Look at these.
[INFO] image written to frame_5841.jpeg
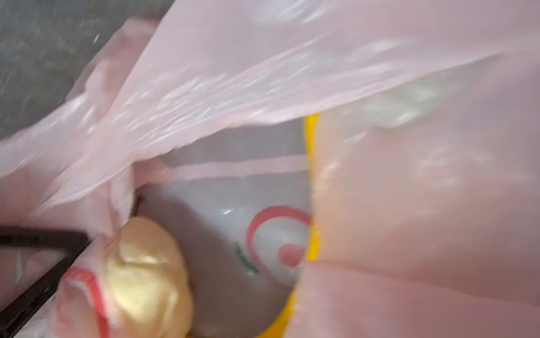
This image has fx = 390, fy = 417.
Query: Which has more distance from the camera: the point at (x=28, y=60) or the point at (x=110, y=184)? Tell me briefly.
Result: the point at (x=28, y=60)
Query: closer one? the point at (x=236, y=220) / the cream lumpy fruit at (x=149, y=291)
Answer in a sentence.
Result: The cream lumpy fruit at (x=149, y=291) is nearer.
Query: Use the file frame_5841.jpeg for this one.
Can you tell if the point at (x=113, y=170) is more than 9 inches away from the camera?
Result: Nope
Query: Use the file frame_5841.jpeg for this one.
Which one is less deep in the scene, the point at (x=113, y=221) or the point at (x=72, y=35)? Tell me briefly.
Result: Should be the point at (x=113, y=221).
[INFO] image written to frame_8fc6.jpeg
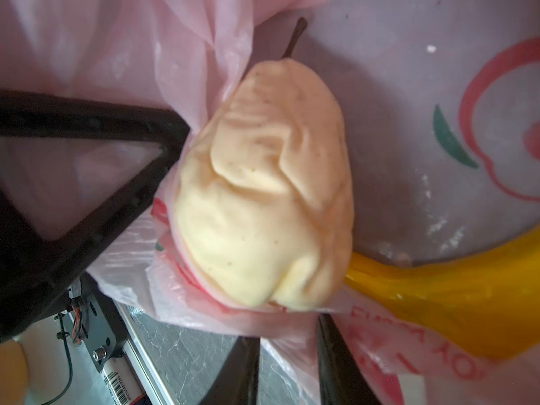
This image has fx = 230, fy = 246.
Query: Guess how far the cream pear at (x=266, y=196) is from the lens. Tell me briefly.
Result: Maybe 2.5 inches.
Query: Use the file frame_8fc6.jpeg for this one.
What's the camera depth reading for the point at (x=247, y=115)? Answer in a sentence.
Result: It's about 2.7 inches away.
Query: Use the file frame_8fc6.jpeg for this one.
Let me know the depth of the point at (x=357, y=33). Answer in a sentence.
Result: The point at (x=357, y=33) sits about 3.5 inches away.
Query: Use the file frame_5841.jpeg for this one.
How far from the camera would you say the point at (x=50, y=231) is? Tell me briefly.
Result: Maybe 7.6 inches.
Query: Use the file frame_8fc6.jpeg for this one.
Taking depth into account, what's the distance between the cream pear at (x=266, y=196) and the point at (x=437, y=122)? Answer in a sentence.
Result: I'd say 2.7 inches.
